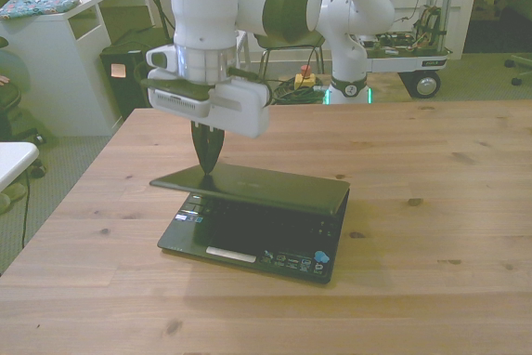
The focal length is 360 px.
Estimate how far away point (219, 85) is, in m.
0.512
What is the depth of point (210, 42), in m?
0.474
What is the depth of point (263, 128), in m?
0.535
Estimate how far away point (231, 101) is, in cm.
51.9
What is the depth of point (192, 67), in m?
0.486
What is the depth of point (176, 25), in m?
0.479
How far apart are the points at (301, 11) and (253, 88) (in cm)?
12.3
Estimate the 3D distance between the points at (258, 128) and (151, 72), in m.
0.184
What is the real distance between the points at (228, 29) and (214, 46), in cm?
3.2
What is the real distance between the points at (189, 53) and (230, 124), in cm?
11.7
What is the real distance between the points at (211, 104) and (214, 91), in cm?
2.2
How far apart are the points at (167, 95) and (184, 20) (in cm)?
13.8
